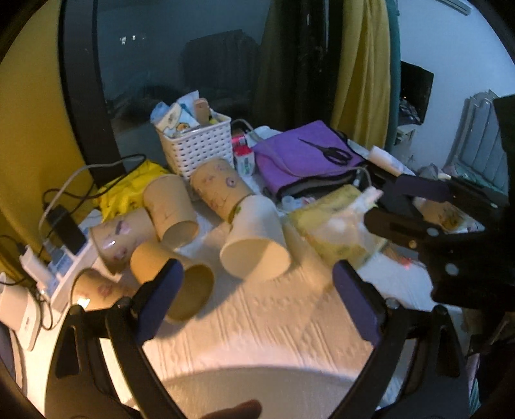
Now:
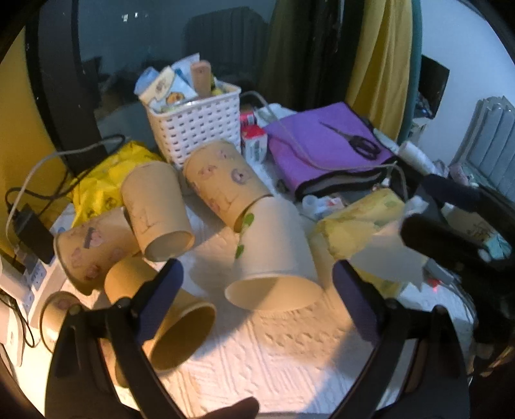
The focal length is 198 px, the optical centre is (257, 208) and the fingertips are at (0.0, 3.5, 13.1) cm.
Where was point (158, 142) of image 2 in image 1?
[170, 159]
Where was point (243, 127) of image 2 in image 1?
[235, 147]
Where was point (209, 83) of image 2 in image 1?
[207, 115]
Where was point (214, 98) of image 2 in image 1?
[212, 126]
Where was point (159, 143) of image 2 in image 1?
[171, 160]
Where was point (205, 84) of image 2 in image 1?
[204, 116]
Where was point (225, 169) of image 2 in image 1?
[221, 178]
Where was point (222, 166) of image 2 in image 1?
[219, 175]
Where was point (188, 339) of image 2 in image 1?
[193, 301]
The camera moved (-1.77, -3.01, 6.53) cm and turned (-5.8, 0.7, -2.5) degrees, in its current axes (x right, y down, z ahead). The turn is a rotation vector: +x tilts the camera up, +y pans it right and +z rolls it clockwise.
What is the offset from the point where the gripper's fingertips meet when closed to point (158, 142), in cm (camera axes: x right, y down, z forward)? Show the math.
Match in image 1: (170, 159)
Lens distortion: too large to triangulate
Estimated depth ≈ 21.4 cm
Right of the camera ≈ -12.2 cm
Down from the camera ≈ -8.3 cm
From the fingertips = (right, down, depth) − fingertips = (-12.2, -8.3, 21.4) − (0.0, 3.5, 13.1) = (-12.2, -11.8, 8.3) cm
Between the fingers? no
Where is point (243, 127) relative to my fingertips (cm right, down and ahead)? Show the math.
Match in image 1: (235, 147)
Lens distortion: small
Without the rotation = (235, 147) rotated by (5.8, -0.7, 2.5) degrees = (235, 123)
Parallax in x = 235 − 243 = -8 px, too small to triangulate
Estimated depth ≈ 25.6 cm
Right of the camera ≈ -1.9 cm
Down from the camera ≈ -11.2 cm
From the fingertips = (right, down, depth) − fingertips = (-1.9, -11.2, 25.6) − (0.0, 3.5, 13.1) = (-1.9, -14.7, 12.5) cm
Between the fingers? no
